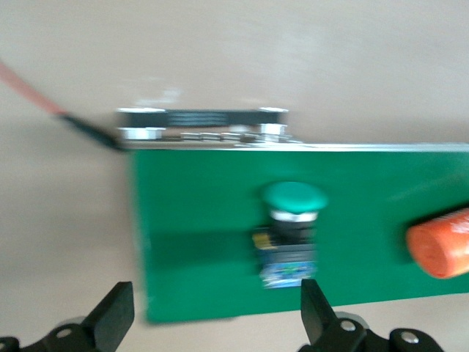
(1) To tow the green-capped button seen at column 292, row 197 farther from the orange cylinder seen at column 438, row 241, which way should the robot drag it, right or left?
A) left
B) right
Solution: A) left
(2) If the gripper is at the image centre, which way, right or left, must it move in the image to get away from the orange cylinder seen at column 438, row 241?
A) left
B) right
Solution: A) left
